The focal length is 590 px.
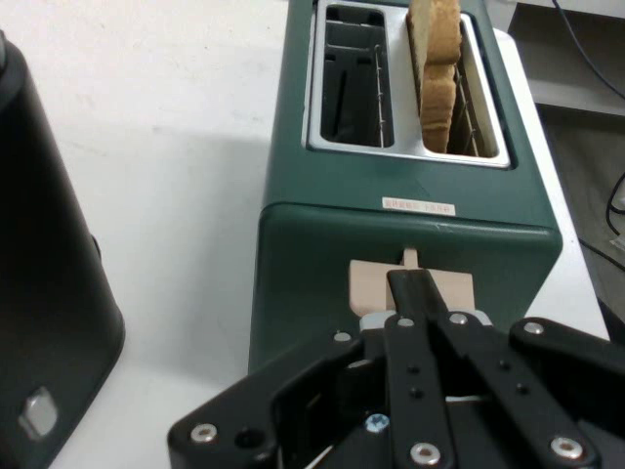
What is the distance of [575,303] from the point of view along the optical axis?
0.431 meters

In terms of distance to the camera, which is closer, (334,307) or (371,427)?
(371,427)

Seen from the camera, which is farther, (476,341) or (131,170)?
(131,170)

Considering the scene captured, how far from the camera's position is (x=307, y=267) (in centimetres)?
25.8

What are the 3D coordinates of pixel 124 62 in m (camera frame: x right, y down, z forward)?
(-0.185, -0.169, 0.584)

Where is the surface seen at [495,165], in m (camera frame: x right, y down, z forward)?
(0.083, -0.031, 0.270)

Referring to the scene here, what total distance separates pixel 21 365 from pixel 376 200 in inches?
6.79

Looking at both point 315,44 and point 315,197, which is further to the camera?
point 315,44

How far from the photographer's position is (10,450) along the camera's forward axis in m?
0.272

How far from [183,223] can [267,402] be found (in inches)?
13.44

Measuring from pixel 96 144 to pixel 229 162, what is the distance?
0.111 m

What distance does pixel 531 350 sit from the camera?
14.2 cm

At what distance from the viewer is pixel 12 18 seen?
24.35 inches

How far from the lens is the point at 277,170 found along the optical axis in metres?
0.256

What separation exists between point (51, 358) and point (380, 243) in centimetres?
16.8

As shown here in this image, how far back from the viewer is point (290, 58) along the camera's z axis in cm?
32.1

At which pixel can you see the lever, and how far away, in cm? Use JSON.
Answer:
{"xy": [412, 285], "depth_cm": 18.2}

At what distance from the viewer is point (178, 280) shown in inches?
16.09
